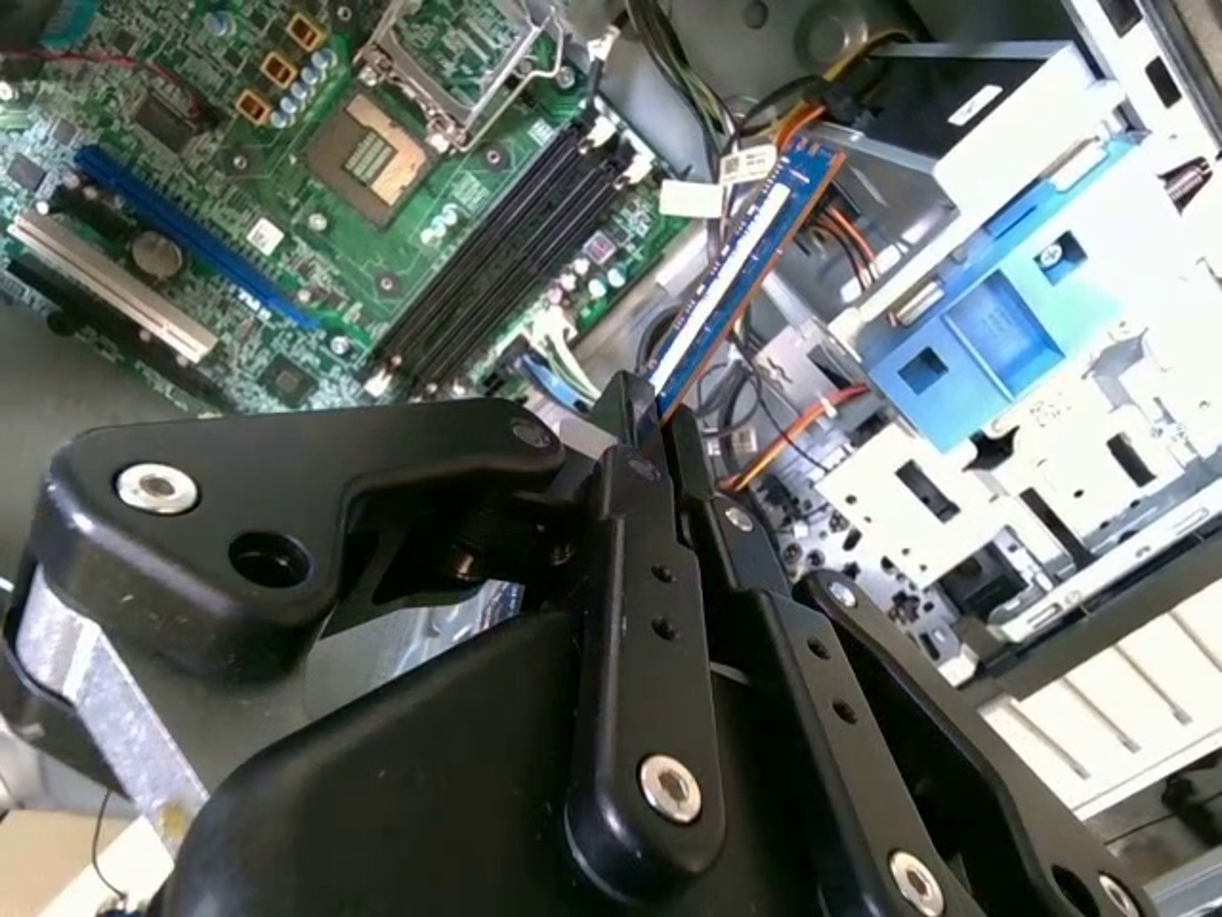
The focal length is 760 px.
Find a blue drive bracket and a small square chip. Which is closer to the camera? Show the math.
Blue drive bracket: at (1028, 297), depth ≈ 19.9 cm
Small square chip: at (287, 381), depth ≈ 36.2 cm
Compare the depths: 19.9 < 36.2
Answer: blue drive bracket
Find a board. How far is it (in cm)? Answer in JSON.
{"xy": [243, 176], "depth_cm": 31.9}
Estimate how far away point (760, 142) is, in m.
0.29
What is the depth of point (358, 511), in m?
0.08
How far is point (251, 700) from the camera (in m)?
0.07
